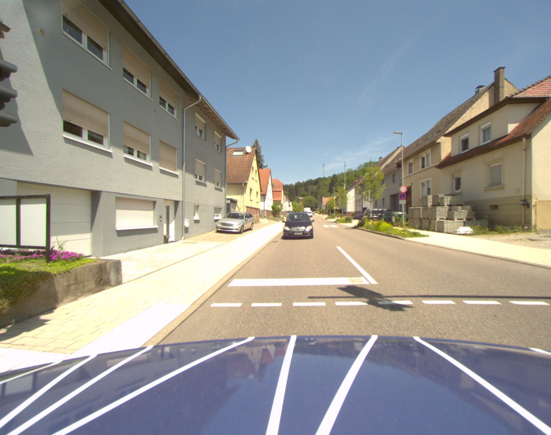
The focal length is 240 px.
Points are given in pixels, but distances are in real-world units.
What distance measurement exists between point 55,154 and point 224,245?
692 cm

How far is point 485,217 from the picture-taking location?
13.7 m

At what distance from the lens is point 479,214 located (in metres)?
14.8

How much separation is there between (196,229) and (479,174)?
18.6 m

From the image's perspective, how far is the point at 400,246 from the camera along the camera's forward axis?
1075 cm

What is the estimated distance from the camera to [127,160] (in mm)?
9273

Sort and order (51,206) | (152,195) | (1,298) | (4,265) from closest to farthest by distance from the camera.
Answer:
(1,298) → (4,265) → (51,206) → (152,195)

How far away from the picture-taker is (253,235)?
1686 cm

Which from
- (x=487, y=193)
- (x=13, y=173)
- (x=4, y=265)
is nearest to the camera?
(x=4, y=265)

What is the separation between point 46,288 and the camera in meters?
3.88

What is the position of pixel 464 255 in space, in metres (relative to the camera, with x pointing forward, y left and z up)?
(8.13, -6.86, -1.38)

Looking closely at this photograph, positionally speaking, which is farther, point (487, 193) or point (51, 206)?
point (487, 193)

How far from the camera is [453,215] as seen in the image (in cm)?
1404

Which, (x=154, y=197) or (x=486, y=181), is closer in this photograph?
(x=154, y=197)

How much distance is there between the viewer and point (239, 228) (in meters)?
16.0

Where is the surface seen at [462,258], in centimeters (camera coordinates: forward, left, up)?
(789, -660, -143)

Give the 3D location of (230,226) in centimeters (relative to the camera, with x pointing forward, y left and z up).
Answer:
(1601, 285, -55)

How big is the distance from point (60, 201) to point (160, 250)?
3881 mm

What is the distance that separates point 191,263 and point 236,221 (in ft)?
29.1

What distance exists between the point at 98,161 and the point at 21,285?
542 cm

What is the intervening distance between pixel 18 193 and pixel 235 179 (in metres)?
20.9

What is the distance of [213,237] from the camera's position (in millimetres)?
14895

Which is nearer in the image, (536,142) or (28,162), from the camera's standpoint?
(28,162)
